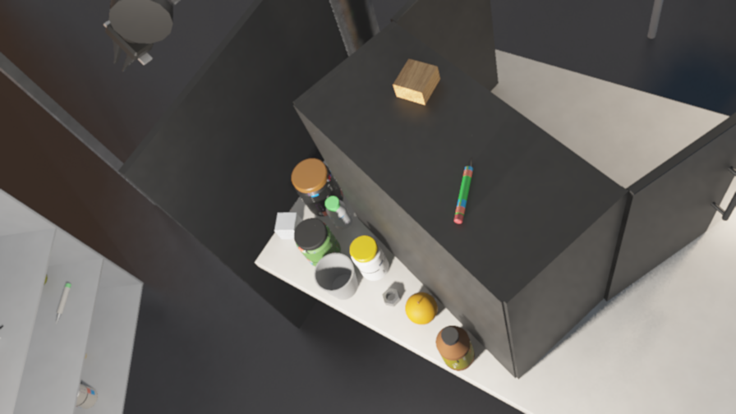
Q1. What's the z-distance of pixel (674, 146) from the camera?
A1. I'd say 1.30 meters.

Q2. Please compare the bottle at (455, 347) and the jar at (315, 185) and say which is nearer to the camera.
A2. That's the bottle.

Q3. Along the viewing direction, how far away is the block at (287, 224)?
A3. About 1.39 meters.

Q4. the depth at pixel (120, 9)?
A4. Depth: 1.01 meters.

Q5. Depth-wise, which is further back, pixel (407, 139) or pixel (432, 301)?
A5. Pixel (432, 301), it's more distant.

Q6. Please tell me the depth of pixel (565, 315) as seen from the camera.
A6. About 1.06 meters.

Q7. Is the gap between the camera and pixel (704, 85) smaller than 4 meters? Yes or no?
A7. Yes.

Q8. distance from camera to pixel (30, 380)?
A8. Estimated at 2.06 meters.

